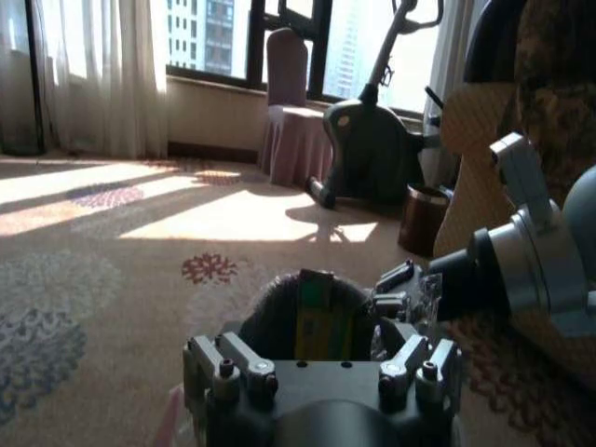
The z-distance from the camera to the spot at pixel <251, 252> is 1.36 m.
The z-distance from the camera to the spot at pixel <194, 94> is 2.53 m.
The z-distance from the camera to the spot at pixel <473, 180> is 1.26 m.
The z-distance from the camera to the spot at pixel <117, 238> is 1.26 m.
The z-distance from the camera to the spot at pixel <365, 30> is 3.00 m.
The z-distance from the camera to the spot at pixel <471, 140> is 1.19 m.
